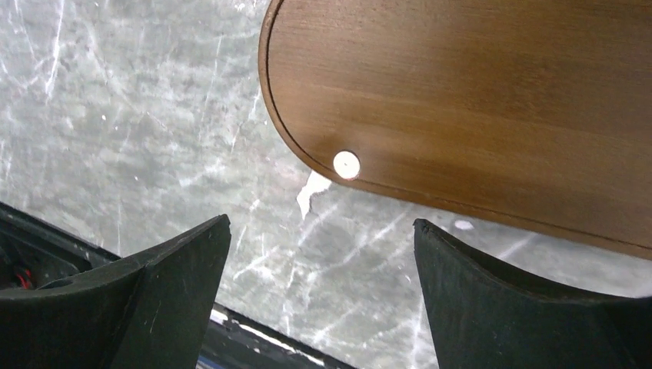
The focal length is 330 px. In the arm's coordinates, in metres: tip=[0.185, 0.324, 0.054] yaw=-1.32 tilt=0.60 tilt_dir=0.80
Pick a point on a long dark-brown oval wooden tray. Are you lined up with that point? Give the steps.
Long dark-brown oval wooden tray: at (480, 95)
Spot straight below the gripper: (346, 191)
Offset right in the picture: about 0.059 m
Offset up in the picture: about 0.057 m
Picture right, in the arm's axes = (cos(yaw), sin(yaw)) = (cos(-1.32), sin(-1.32)) = (0.248, -0.969)
Picture up, in the arm's axes = (-sin(yaw), cos(yaw)) = (0.969, 0.248)
Move = offset right * picture right + offset up * picture up = 0.059 * (0.248, -0.969) + 0.057 * (0.969, 0.248) = (0.070, -0.043) m
Goal = tip + move = (0.185, 0.324) + (0.070, -0.043) = (0.255, 0.281) m
Length of the move = sqrt(0.070^2 + (-0.043)^2) = 0.082 m
Lined up (within 0.02 m)? 0.082 >= 0.02, so no
